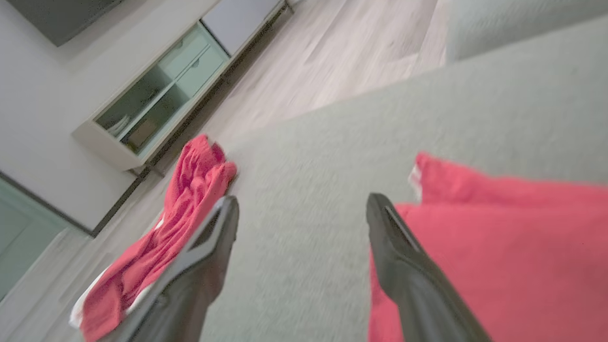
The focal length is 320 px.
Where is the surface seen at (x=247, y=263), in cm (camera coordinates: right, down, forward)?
(-4.9, 8.0, 27.7)

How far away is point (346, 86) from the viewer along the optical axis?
1293mm

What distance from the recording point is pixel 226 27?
2.300 m

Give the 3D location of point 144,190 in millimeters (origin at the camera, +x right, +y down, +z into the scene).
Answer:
(-988, 123, 1960)

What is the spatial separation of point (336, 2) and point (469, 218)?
2425mm

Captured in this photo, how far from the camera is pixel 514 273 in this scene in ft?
0.464

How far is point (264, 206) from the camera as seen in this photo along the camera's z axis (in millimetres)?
323

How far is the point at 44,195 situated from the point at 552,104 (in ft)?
7.269

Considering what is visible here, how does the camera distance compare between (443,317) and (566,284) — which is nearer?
(443,317)

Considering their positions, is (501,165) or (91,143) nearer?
(501,165)

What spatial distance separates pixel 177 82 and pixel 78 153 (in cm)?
71.9

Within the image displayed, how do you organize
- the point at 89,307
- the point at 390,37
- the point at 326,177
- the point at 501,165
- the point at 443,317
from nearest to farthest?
1. the point at 443,317
2. the point at 501,165
3. the point at 326,177
4. the point at 89,307
5. the point at 390,37

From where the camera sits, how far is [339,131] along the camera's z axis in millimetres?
341

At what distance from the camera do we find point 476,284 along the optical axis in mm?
148

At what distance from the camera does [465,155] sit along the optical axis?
0.720 ft

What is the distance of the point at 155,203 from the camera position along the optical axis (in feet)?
5.593

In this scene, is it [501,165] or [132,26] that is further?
[132,26]

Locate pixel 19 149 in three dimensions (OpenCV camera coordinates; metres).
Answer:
(-1.527, -0.115, 1.660)

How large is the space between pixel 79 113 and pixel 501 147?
2.249m

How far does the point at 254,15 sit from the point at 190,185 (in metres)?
2.428

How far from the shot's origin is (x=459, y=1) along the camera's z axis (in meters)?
0.474

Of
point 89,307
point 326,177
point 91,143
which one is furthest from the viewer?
point 91,143

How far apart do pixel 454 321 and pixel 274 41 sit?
275.5 cm
